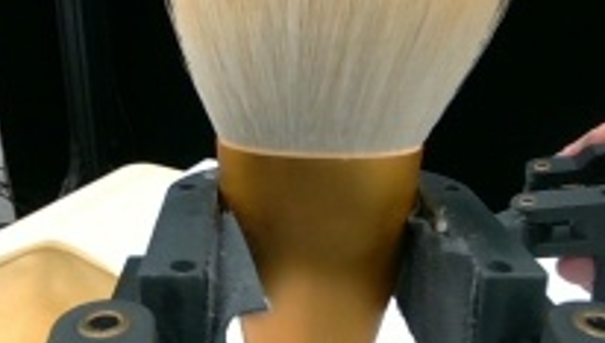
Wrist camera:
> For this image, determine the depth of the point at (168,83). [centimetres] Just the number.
129.4
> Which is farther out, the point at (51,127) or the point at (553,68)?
point at (51,127)
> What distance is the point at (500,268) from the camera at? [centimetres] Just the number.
7.2
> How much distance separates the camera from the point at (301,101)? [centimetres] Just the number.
7.5
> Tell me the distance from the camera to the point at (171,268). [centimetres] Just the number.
7.0
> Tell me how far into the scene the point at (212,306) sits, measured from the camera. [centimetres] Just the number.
7.2
